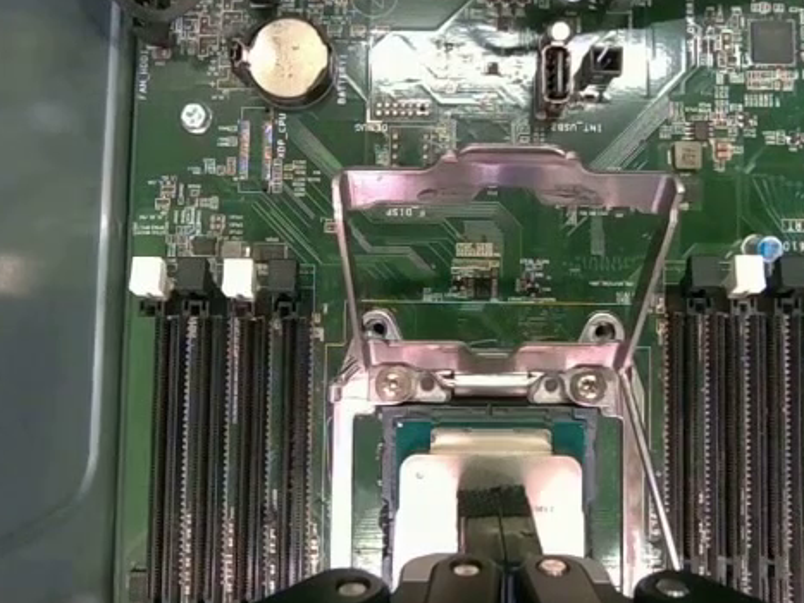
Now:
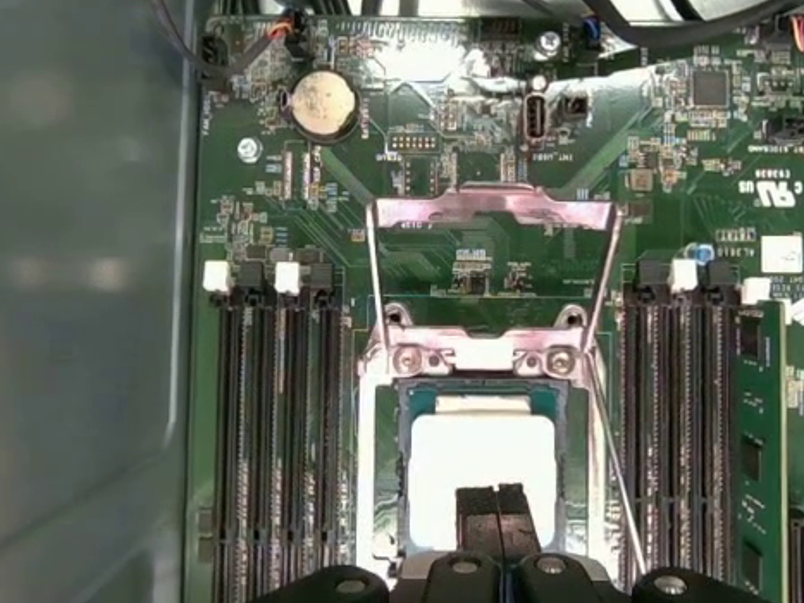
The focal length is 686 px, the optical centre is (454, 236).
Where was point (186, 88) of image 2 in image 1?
[115, 40]
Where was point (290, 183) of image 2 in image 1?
[247, 160]
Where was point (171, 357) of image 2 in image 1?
[92, 380]
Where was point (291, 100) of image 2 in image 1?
[248, 55]
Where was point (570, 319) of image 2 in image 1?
[599, 331]
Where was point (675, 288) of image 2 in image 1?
[737, 292]
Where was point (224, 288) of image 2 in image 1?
[157, 292]
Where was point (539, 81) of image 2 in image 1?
[561, 29]
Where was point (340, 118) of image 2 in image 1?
[309, 77]
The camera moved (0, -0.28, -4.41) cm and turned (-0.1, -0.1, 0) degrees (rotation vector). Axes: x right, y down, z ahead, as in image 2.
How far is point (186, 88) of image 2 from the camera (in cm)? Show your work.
Match in image 1: (115, 40)
Lens distortion: small
Corrected for the turn = (115, 40) rotated by (0.1, 0.1, 0) degrees = (116, 39)
Parallax in x = 116 - 186 = -70 px
Pixels from centre = 116 - 454 = -338 px
Depth = (focal length * move right - pixels from centre * move ahead) / parallax = (686 * 0 - (-338) * (-4.41)) / (-70) = (0 - 1490.58) / (-70) = -1490.58 / (-70) = 21.3 cm
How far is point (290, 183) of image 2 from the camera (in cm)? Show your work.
Match in image 1: (247, 160)
Lens distortion: small
Corrected for the turn = (247, 160) rotated by (0.1, 0.1, 0) degrees = (248, 159)
Parallax in x = 248 - 290 = -42 px
Pixels from centre = 248 - 454 = -206 px
Depth = (focal length * move right - pixels from centre * move ahead) / parallax = (686 * 0 - (-206) * (-4.41)) / (-42) = (0 - 908.46) / (-42) = -908.46 / (-42) = 21.6 cm
